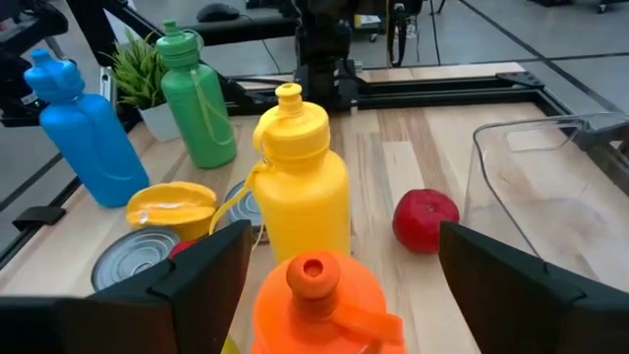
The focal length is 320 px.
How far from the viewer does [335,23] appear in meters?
0.495

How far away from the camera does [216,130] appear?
442 mm

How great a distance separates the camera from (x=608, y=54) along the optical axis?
9.038 ft

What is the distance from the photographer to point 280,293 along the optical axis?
0.360 feet

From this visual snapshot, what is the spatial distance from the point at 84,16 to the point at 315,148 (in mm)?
512

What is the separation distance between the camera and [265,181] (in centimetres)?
23.4

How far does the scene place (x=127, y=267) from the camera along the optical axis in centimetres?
30.7

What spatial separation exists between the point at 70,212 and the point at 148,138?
186 mm

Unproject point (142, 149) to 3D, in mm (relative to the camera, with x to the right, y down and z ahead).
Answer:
(-291, -47, 536)

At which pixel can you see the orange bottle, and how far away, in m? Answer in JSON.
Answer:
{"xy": [319, 299], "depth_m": 0.095}

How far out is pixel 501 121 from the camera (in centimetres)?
51.5

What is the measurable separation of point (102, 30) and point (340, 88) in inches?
15.75

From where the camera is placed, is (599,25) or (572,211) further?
(599,25)

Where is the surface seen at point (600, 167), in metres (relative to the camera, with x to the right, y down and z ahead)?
(0.367, -0.014, 0.410)

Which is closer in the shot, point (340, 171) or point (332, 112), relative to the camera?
point (340, 171)

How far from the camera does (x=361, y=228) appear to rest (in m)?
0.366

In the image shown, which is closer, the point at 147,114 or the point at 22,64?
the point at 147,114

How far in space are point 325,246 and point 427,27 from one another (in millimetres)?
4251
